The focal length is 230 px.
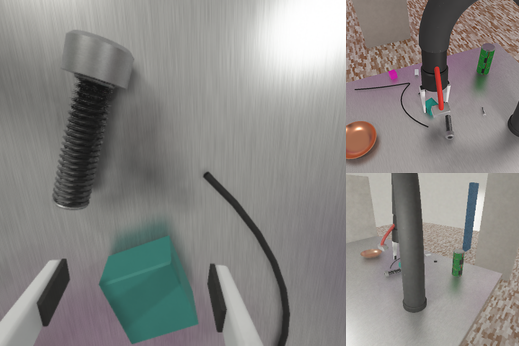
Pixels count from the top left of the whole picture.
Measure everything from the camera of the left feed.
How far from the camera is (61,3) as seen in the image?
110mm

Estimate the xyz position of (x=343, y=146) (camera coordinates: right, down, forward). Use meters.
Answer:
(0.101, -0.016, 0.140)

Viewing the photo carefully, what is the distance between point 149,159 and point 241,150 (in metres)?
0.055

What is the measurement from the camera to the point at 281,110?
0.432 ft

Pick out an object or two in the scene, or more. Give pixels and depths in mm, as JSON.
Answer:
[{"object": "block", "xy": [149, 290], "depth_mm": 126}, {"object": "bolt", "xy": [88, 112], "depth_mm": 105}]

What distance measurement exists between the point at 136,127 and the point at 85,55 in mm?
47

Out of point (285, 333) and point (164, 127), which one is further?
point (285, 333)

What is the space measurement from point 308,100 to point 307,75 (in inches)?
0.53

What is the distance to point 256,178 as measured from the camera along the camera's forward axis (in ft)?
0.465

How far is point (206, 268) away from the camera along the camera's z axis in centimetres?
15.8

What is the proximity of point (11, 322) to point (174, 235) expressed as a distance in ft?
0.312

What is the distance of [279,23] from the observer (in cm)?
12.0

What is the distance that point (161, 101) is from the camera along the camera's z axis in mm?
126

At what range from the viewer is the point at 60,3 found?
110 millimetres

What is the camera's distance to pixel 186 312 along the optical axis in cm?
13.2

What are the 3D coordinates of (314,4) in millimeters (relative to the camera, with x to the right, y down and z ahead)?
(71, -85, 118)
